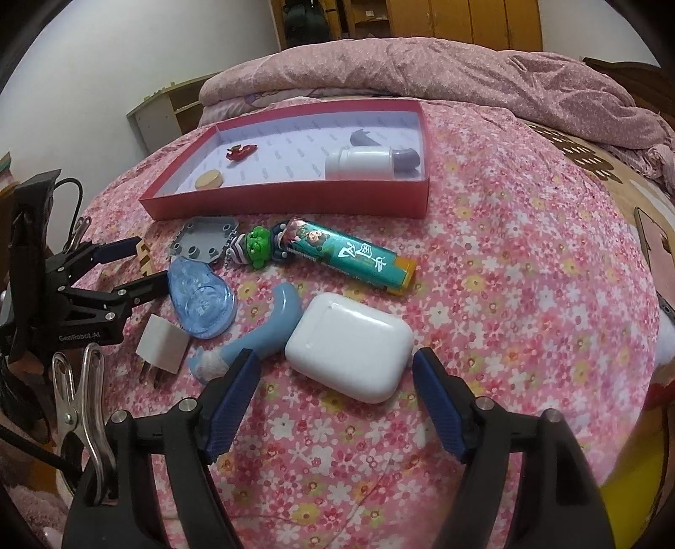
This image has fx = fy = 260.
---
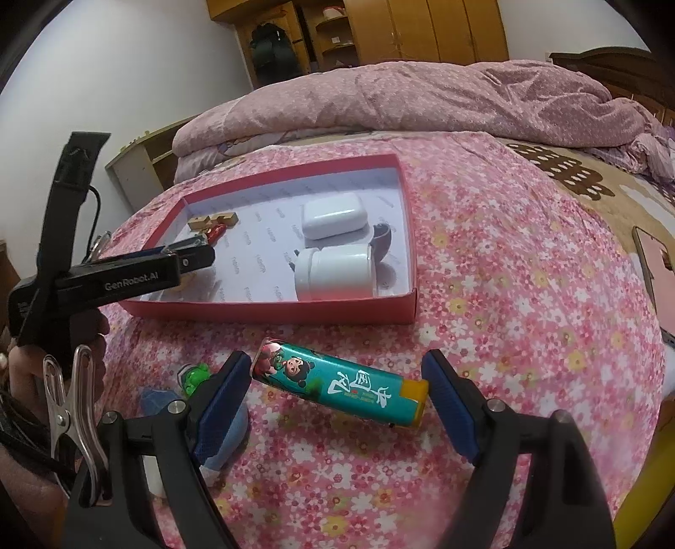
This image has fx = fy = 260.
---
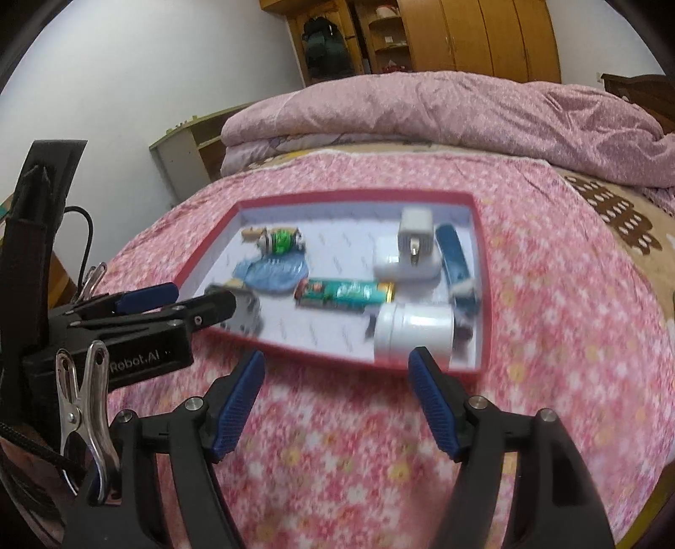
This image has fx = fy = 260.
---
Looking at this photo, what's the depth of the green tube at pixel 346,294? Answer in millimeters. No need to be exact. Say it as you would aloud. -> one hundred ninety-five millimetres
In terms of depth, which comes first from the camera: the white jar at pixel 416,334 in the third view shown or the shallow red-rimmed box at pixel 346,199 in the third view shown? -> the white jar
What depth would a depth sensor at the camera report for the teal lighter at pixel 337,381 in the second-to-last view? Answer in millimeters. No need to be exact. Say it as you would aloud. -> one hundred four millimetres
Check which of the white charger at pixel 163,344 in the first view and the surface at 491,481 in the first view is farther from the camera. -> the white charger at pixel 163,344 in the first view
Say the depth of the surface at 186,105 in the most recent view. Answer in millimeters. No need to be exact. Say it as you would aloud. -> one thousand two hundred eighty-two millimetres
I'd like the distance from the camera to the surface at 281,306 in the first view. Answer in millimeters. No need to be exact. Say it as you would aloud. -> one hundred twenty-nine millimetres
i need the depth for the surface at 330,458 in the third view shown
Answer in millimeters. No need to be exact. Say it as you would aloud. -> one hundred thirty-three millimetres
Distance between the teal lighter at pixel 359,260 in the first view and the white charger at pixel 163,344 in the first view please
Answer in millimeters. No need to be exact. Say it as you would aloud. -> one hundred twenty-four millimetres
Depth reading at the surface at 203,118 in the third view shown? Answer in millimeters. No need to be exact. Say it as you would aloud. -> one thousand one hundred seventeen millimetres
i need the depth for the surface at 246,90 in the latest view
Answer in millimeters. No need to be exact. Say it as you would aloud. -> one thousand seven hundred ninety-nine millimetres
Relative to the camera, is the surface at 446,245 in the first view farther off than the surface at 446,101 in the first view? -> no
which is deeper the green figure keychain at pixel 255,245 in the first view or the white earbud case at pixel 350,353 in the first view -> the green figure keychain
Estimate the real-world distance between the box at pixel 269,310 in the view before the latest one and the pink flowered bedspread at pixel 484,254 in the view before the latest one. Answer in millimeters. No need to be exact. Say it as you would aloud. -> one hundred forty-three millimetres
